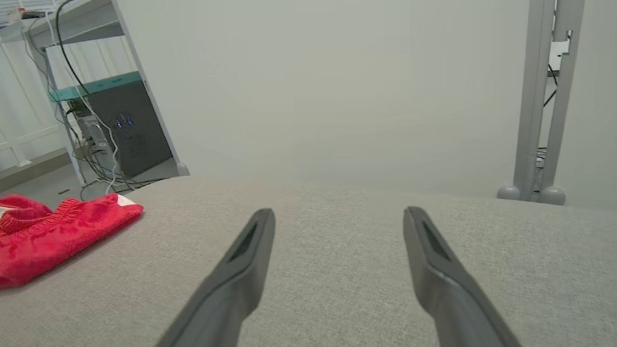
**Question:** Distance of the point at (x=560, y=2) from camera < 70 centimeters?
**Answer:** Yes.

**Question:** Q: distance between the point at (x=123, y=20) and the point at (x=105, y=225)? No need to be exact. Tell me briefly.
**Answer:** I'd say 77 centimeters.

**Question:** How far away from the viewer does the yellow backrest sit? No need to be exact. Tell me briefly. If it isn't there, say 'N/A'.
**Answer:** N/A

